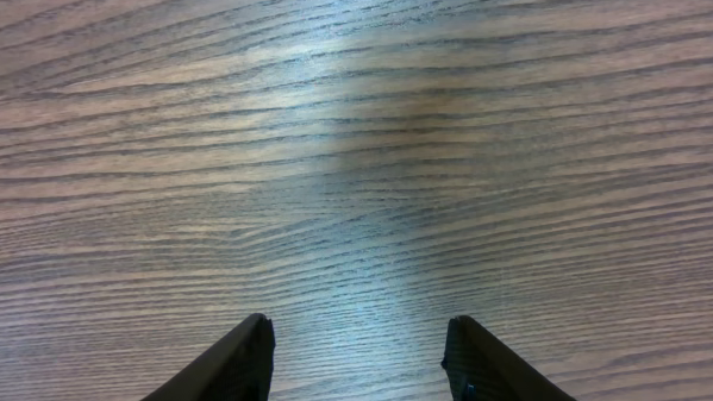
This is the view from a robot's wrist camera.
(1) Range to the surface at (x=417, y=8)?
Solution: 14 cm
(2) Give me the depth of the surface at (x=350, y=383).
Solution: 20 cm
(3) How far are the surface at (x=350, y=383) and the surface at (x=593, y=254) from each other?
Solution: 13 cm
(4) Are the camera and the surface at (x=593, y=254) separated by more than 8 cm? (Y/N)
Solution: Y
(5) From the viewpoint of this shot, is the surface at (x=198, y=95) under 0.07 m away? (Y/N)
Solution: N
